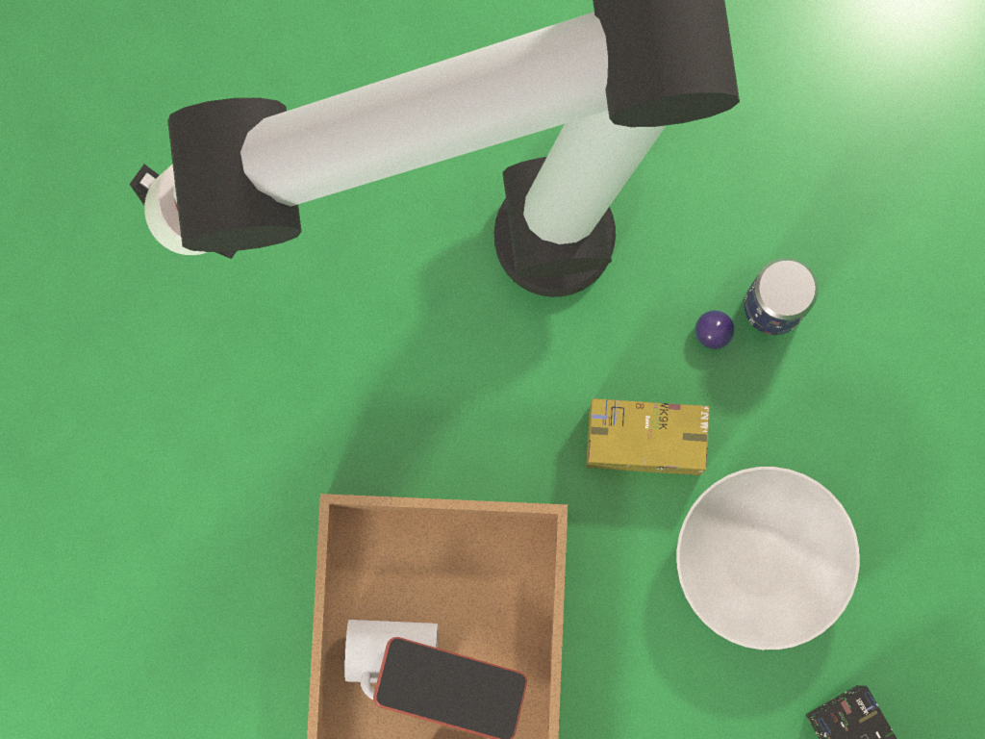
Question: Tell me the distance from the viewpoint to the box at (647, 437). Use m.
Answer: 2.51

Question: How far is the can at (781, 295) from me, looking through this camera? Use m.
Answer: 2.47

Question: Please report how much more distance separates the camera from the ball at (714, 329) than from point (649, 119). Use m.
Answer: 0.71

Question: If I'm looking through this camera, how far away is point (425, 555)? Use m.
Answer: 2.56

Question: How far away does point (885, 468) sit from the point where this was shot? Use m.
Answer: 2.57

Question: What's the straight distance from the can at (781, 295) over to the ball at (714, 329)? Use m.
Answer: 0.10

